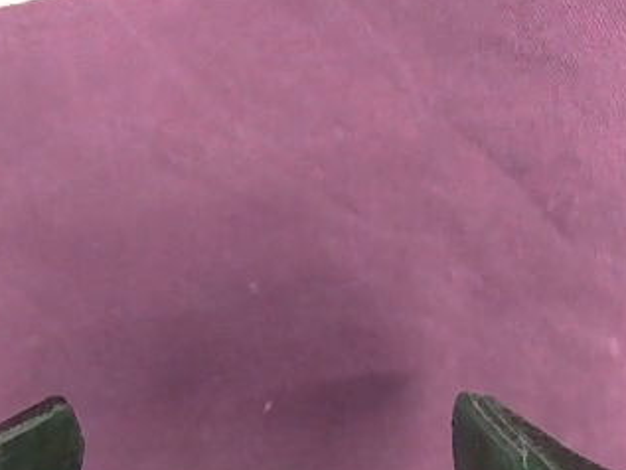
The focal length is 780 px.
### What depth would a depth sensor at the camera report for the spot at pixel (261, 44)? Answer in cm.
15.2cm

### Is the spot at pixel (160, 324) more distant from the camera than 9.9cm? True or false?
true

### From where this photo was taken, how far away is the spot at pixel (453, 178)? Answer in cm.
15.6cm

### How far is the spot at pixel (449, 427) located from the spot at pixel (160, 324)? Answer in cm.
6.6cm

### Along the viewing direction, how far away is the spot at pixel (176, 451)? Answer in cm.
16.9cm

### What's the distance between the spot at pixel (176, 451) and the spot at pixel (224, 261)? Answer in cm.
4.5cm

